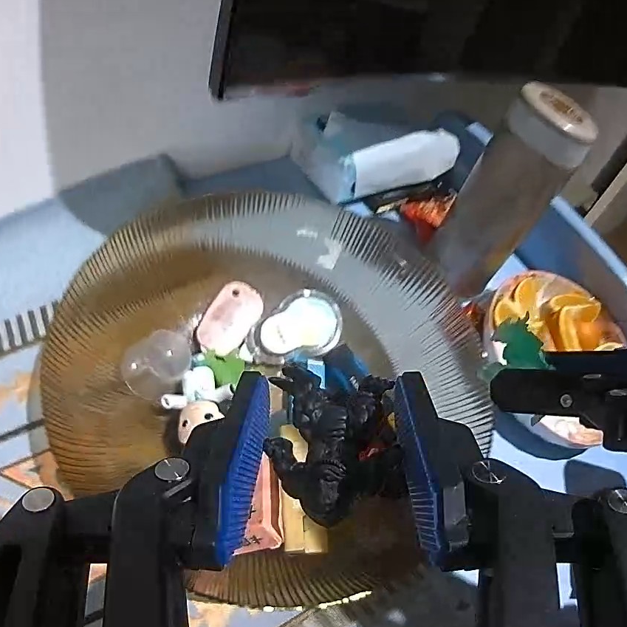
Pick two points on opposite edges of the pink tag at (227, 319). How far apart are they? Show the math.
Actual size ≈ 3.5 cm
Edges: (209, 306), (247, 334)
Size in the image = sqrt((247 - 209)^2 + (334 - 306)^2) = 47 px
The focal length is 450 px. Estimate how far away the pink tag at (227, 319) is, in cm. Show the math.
Depth = focal length * actual size / size in the image = 450 * 3.5 / 47 = 33.5 cm
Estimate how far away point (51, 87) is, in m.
0.26
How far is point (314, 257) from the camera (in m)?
0.37
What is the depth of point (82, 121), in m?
0.30
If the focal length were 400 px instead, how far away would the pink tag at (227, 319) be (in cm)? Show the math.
Depth = focal length * actual size / size in the image = 400 * 3.5 / 47 = 29.8 cm
